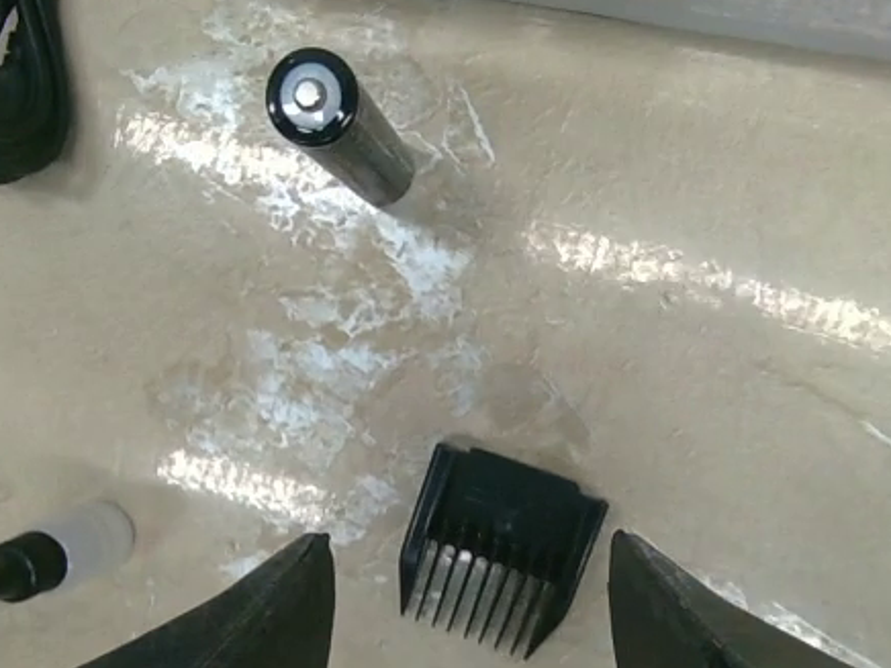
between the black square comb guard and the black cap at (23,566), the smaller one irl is the black cap.
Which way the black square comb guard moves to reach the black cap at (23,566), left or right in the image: left.
